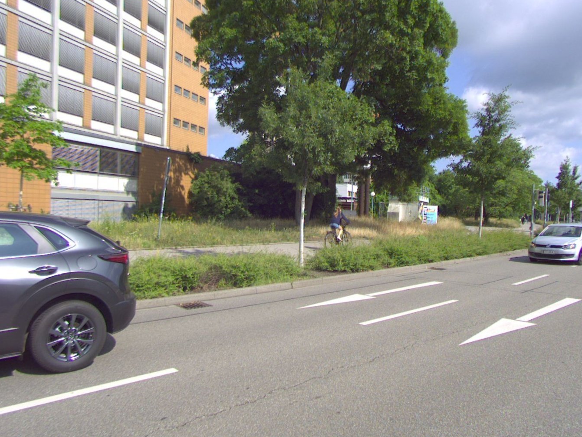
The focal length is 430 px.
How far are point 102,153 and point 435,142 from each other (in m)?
18.2

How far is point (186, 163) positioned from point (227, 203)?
3850 millimetres

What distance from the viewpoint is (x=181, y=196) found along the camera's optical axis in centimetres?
2952

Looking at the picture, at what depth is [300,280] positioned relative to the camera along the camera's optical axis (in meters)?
9.63

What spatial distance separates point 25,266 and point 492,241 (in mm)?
17205

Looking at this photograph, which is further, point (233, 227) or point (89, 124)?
point (89, 124)

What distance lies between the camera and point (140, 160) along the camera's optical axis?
2610cm

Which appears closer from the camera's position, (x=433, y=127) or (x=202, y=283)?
(x=202, y=283)

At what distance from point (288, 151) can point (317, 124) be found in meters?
1.30

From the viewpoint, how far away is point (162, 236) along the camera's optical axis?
51.5 feet

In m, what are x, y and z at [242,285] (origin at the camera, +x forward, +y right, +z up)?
(8.93, -1.01, -1.33)

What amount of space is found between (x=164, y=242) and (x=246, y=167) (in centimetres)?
732

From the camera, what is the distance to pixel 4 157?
46.5 ft

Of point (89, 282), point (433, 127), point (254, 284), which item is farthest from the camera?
point (433, 127)

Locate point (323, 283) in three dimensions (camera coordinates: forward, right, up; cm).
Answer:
(996, 76, -145)

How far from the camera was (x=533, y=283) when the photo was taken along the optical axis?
34.2ft

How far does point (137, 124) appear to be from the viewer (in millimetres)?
43369

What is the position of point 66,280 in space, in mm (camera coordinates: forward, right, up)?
(4114, -2156, -577)

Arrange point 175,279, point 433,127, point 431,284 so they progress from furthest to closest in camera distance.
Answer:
1. point 433,127
2. point 431,284
3. point 175,279

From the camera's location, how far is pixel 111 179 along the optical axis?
24.4 metres

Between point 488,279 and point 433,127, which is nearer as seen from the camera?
point 488,279

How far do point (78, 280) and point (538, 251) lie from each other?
1585 centimetres

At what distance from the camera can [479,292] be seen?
9.01m
